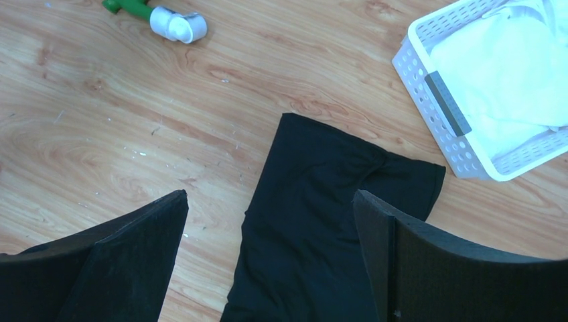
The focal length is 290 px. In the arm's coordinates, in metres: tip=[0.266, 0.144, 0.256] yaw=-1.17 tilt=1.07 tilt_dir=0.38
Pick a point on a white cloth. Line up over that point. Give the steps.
White cloth: at (495, 67)
Going straight down, the gripper lands at: (272, 210)
Gap right in the image ≈ 0.284 m
Gap up in the image ≈ 0.178 m
Image right, in the arm's axes = (cos(yaw), sin(yaw)) = (cos(-1.17), sin(-1.17)) = (0.390, -0.921)
Image up, in the arm's axes = (-sin(yaw), cos(yaw)) = (0.921, 0.390)
Move = gap right * image right + gap up * image up = 0.284 * (0.390, -0.921) + 0.178 * (0.921, 0.390) = (0.275, -0.192) m
Target = tip + move = (0.266, 0.144) + (0.275, -0.192) = (0.541, -0.048) m
Length of the move = sqrt(0.275^2 + (-0.192)^2) = 0.335 m
Lined up already (within 0.02 m)? 0.335 >= 0.02, so no
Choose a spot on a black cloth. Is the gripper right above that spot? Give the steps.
Black cloth: at (321, 215)
Going straight down, the gripper lands at: (272, 210)
Gap right in the image ≈ 0.062 m
Gap up in the image ≈ -0.006 m
Image right, in the arm's axes = (cos(yaw), sin(yaw)) = (cos(-1.17), sin(-1.17)) = (0.390, -0.921)
Image up, in the arm's axes = (-sin(yaw), cos(yaw)) = (0.921, 0.390)
Move = gap right * image right + gap up * image up = 0.062 * (0.390, -0.921) + (-0.006) * (0.921, 0.390) = (0.019, -0.059) m
Target = tip + move = (0.266, 0.144) + (0.019, -0.059) = (0.285, 0.085) m
Length of the move = sqrt(0.019^2 + (-0.059)^2) = 0.062 m
Lined up (within 0.02 m)? 0.062 >= 0.02, so no
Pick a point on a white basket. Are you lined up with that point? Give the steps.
White basket: at (429, 87)
Going straight down, the gripper lands at: (272, 210)
Gap right in the image ≈ 0.185 m
Gap up in the image ≈ 0.141 m
Image right, in the arm's axes = (cos(yaw), sin(yaw)) = (cos(-1.17), sin(-1.17)) = (0.390, -0.921)
Image up, in the arm's axes = (-sin(yaw), cos(yaw)) = (0.921, 0.390)
Move = gap right * image right + gap up * image up = 0.185 * (0.390, -0.921) + 0.141 * (0.921, 0.390) = (0.202, -0.115) m
Target = tip + move = (0.266, 0.144) + (0.202, -0.115) = (0.468, 0.029) m
Length of the move = sqrt(0.202^2 + (-0.115)^2) = 0.232 m
Lined up (within 0.02 m)? 0.232 >= 0.02, so no
